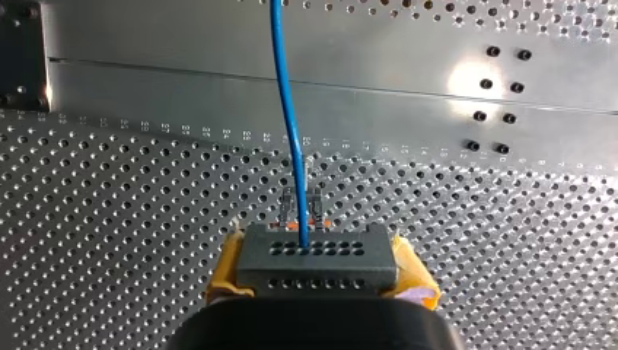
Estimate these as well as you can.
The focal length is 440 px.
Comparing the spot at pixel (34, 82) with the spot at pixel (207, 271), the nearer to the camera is the spot at pixel (34, 82).
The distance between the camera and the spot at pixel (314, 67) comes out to 42 centimetres.
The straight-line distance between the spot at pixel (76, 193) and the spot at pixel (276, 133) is 22 centimetres.
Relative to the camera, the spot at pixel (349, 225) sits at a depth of 47 centimetres.
